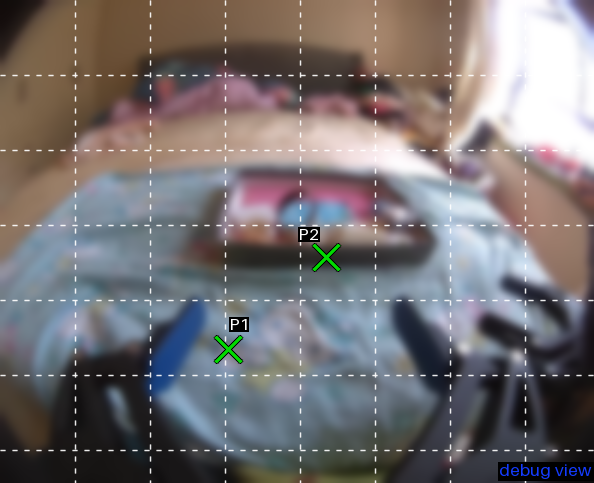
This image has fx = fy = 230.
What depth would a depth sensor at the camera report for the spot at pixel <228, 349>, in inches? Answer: 7.5 in
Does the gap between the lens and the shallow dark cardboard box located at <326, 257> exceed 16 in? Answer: no
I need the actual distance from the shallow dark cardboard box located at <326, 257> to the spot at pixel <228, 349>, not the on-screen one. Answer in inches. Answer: 6.1 in
